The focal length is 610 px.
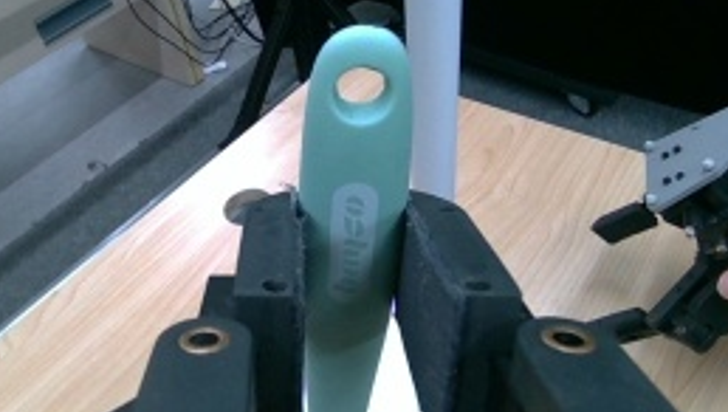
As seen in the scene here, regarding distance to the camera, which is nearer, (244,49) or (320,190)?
(320,190)

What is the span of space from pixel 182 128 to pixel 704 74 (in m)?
1.272

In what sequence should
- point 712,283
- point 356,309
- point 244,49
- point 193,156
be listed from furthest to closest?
point 244,49 > point 193,156 > point 712,283 > point 356,309

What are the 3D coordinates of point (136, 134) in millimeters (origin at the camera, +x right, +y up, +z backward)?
(-646, 205, -1675)

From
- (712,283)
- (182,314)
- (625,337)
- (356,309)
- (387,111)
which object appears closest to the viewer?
(387,111)

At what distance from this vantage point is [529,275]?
0.511 metres

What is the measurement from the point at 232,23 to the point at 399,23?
58.2cm

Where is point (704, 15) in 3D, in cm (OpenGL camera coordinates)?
(68.5, 38.8, -133.8)

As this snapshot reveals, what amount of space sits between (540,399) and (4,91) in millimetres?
2213

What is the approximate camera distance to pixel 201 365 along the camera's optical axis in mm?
65

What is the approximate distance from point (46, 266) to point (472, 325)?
1.477 metres

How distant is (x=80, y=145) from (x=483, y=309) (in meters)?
1.781

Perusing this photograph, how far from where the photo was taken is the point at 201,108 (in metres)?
1.735

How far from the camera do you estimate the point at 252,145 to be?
656 mm

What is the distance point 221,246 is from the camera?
55.8 centimetres

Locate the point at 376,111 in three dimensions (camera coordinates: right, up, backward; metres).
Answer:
(0.002, 0.014, -0.093)

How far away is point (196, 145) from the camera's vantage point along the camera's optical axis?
1.621m

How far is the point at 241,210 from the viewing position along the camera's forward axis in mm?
588

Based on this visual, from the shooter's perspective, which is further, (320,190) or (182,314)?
(182,314)

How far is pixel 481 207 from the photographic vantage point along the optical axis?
0.565 meters

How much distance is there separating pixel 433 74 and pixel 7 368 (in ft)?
1.469

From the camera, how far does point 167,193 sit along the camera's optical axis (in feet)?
4.856

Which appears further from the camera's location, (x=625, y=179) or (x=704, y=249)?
(x=625, y=179)
